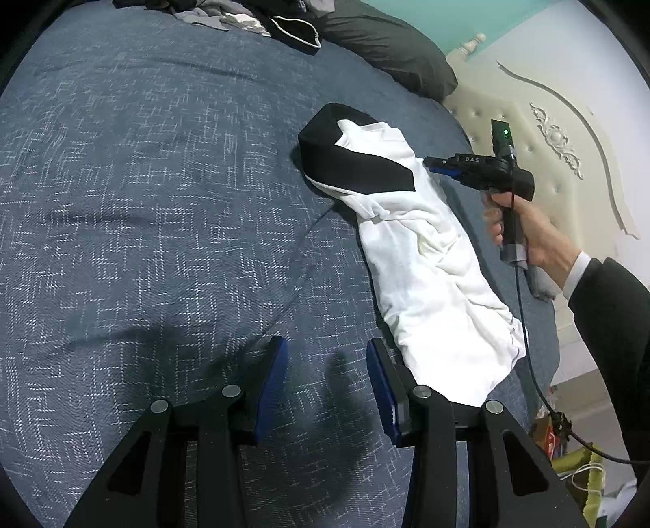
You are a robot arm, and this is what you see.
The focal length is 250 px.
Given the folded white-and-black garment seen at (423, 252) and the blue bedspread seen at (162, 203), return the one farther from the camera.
The folded white-and-black garment sits farther back.
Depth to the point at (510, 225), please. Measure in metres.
About 0.277 metres from the camera.
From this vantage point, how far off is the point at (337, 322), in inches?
6.7 inches from the camera.
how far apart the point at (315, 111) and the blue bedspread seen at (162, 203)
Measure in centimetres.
22.7 centimetres
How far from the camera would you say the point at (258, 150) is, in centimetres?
Its depth is about 17.6 centimetres.
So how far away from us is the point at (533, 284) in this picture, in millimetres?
The point at (533, 284) sits about 516 millimetres away.
